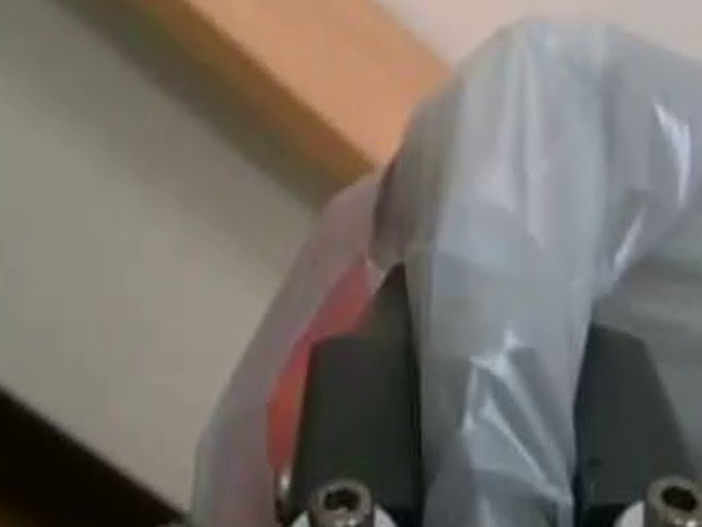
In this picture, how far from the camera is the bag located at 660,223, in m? About 0.130 m.
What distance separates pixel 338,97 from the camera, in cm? About 35.2 cm.
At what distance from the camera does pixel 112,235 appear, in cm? About 34.6 cm.
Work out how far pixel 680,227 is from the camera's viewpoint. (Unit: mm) About 130 mm.
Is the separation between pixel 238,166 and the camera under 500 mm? Yes.
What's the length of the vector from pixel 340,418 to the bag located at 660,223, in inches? About 2.3 in.
